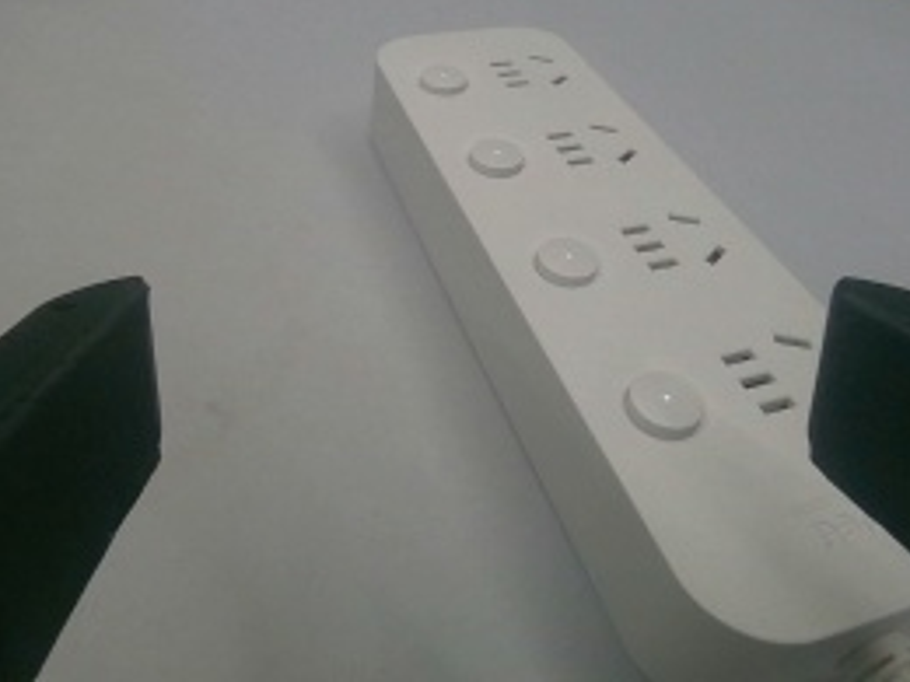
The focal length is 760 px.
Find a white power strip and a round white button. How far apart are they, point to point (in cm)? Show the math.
White power strip: at (642, 323), depth ~ 16.3 cm
Round white button: at (663, 403), depth ~ 14.7 cm
Gap across the image ~ 1.4 cm
Depth gap = 16.3 - 14.7 = 1.6 cm
Total distance = sqrt(gap across the image**2 + depth gap**2) = sqrt(1.4**2 + 1.6**2) = 2.1 cm
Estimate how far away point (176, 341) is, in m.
0.193
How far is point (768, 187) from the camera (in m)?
0.260
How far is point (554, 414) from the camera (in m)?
0.156
